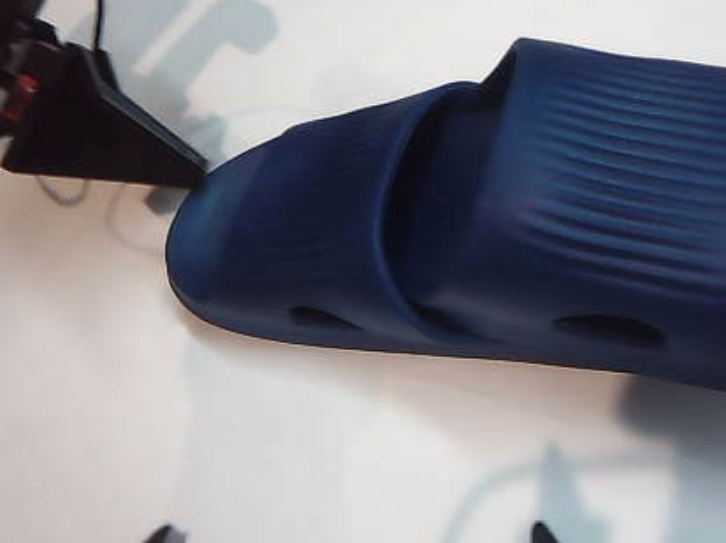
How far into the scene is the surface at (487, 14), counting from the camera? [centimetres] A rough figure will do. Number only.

43

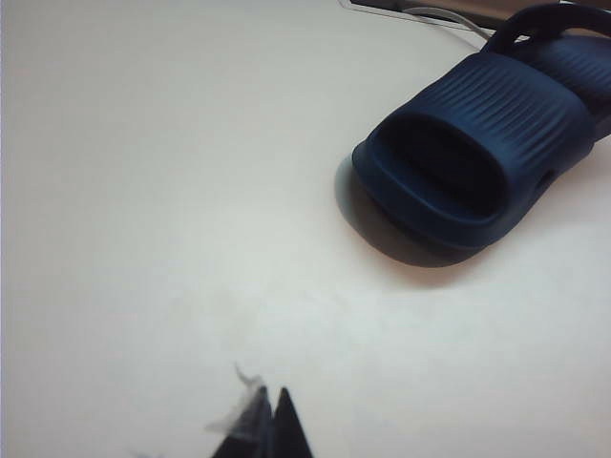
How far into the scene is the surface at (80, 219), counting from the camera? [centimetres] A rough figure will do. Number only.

22

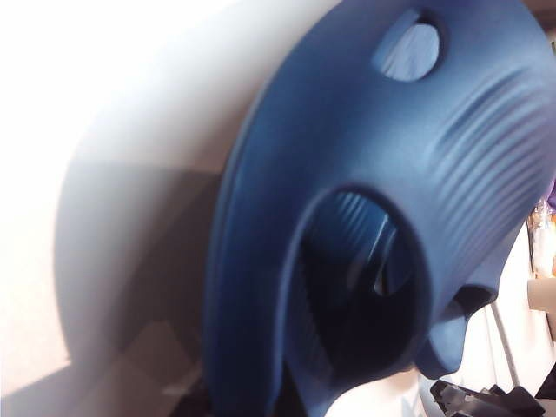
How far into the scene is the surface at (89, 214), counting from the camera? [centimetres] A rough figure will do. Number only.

10

